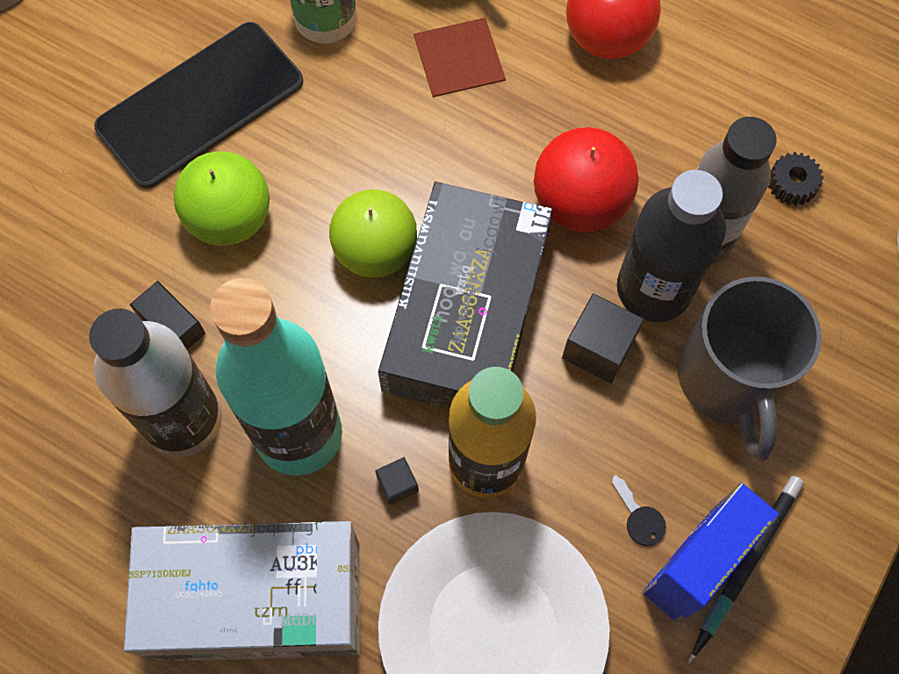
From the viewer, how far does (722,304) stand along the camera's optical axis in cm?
75.4

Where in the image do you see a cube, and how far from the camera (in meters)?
[397,481], 0.737 meters

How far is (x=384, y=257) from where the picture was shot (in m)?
0.769

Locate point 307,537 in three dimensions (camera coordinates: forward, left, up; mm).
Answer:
(668, 84, -118)

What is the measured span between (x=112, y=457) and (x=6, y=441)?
7.4 centimetres

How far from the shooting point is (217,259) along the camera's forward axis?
815 millimetres

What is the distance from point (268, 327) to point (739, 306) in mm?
352

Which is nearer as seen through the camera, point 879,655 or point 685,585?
point 685,585

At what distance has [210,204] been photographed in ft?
2.515

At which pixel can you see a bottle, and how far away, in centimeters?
(274, 381), 60.8 centimeters

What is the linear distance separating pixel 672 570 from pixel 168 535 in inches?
11.65

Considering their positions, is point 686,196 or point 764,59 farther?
point 764,59

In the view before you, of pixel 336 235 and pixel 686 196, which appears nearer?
pixel 686 196

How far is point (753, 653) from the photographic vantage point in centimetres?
72.1

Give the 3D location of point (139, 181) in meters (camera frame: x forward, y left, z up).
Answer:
(0.828, 0.227, 0.114)

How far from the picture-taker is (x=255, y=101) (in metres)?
0.851

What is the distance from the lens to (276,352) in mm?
590

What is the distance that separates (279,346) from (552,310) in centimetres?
26.9

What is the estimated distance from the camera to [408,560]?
28.51 inches
